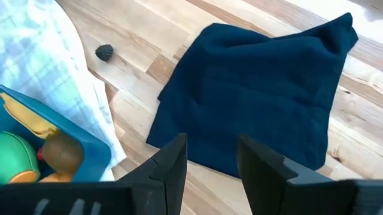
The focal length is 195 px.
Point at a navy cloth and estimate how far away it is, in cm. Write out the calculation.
Position in the image: (257, 95)
Edge pixels: (177, 64), (331, 105)
Size in the image = sqrt((331 - 177)^2 + (105 - 64)^2) = 159 px
Actual size: about 21.6 cm
Depth = focal length * actual size / size in the image = 195 * 21.6 / 159 = 26.5 cm
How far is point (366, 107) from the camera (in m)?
0.25
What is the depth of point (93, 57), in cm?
31.8
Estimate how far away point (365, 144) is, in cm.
24.1
